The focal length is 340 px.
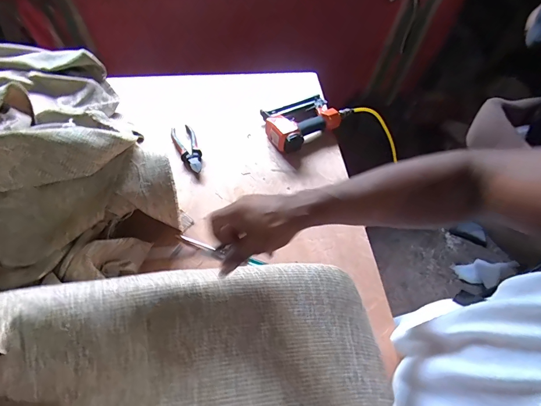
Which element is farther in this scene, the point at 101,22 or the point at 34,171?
the point at 101,22

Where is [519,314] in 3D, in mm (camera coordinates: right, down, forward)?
(181, 81, 246)

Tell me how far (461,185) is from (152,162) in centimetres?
54.2

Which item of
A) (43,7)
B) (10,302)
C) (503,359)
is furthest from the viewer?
(43,7)

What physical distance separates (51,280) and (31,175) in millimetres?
186

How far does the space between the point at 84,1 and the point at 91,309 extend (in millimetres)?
1304

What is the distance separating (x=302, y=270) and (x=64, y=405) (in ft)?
1.147

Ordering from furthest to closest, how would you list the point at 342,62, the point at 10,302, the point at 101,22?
the point at 342,62 → the point at 101,22 → the point at 10,302

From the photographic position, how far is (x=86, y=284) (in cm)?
45.4

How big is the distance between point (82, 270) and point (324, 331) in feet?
1.429

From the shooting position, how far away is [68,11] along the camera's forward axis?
128.2 cm

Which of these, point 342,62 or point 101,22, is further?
point 342,62

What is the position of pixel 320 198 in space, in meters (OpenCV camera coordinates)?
(0.060, -0.005, 0.404)

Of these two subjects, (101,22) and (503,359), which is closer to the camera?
(503,359)

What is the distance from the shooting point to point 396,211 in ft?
1.334

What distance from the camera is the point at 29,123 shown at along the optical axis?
67.9 centimetres

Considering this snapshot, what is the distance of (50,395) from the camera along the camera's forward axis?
1.343ft

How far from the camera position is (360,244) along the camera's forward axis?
72.5 centimetres

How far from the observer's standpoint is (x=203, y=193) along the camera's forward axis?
79.3cm

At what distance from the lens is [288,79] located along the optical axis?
3.233ft

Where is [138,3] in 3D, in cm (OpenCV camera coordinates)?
(-52.0, -78.5, 133.5)

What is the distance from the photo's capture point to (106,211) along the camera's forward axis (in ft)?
2.068

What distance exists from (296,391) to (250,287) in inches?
5.68
